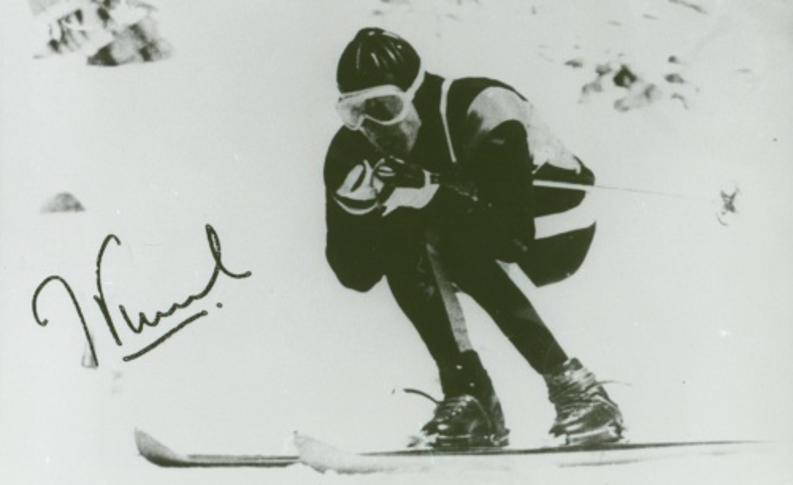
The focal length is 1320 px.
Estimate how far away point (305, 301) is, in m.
3.55
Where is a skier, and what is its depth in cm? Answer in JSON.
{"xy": [459, 229], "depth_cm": 362.2}
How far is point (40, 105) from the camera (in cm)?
355.2
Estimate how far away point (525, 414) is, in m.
3.57
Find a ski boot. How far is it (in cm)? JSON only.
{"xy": [467, 409], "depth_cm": 354.2}
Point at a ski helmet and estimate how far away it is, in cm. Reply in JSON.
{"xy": [376, 61], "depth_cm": 359.6}
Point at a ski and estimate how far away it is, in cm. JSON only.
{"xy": [440, 458], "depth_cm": 352.8}
